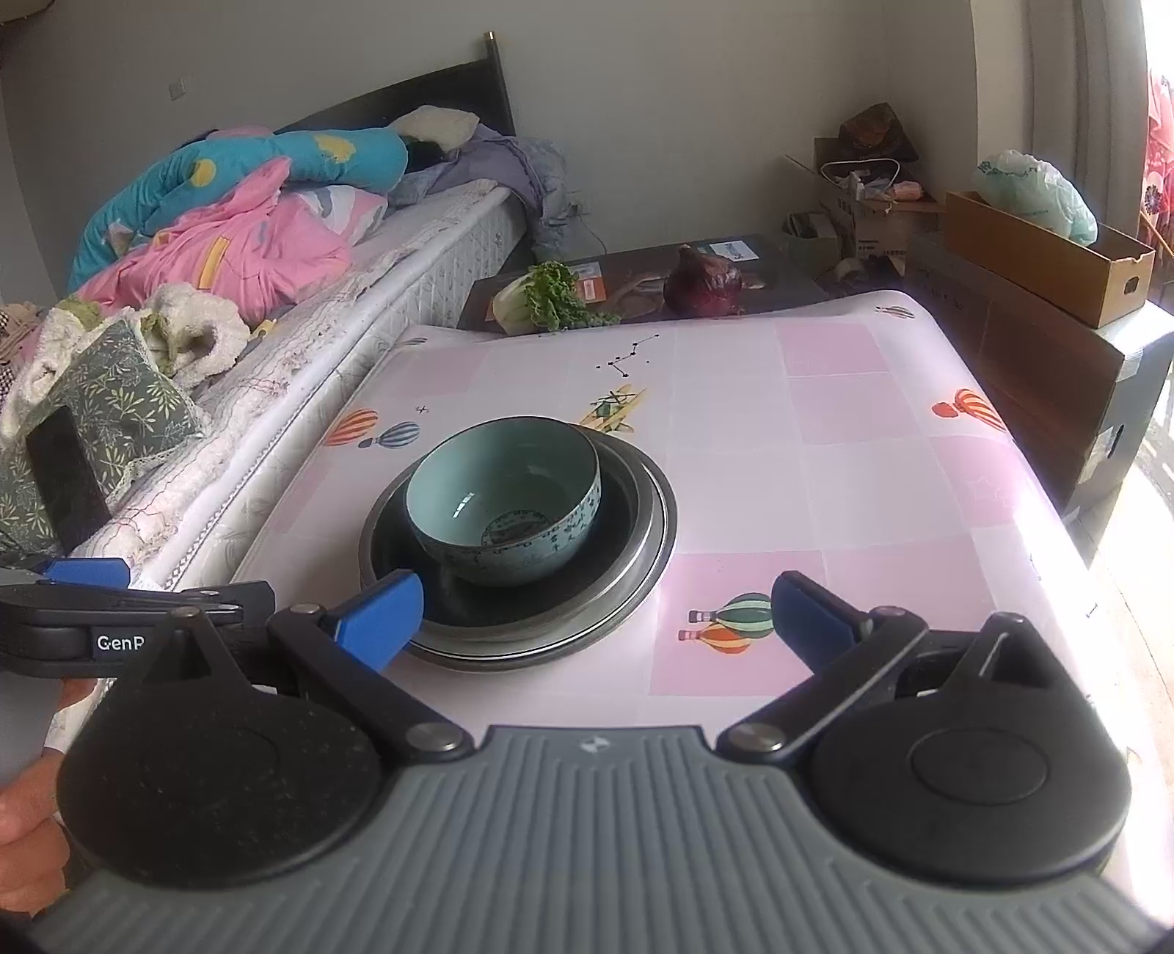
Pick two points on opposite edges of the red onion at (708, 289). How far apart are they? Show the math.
Physical span: about 8.9 cm
Edge pixels: (669, 276), (737, 299)
Span in the image = sqrt((737 - 669)^2 + (299 - 276)^2) = 72 px
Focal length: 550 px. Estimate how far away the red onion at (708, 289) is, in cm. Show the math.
Distance = focal length * physical span / span in the image = 550 * 8.9 / 72 = 68.0 cm
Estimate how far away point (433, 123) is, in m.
1.498
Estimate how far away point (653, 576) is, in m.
0.278
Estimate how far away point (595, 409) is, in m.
0.472
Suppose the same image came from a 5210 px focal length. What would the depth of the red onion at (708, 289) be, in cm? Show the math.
Distance = focal length * physical span / span in the image = 5210 * 8.9 / 72 = 644.0 cm
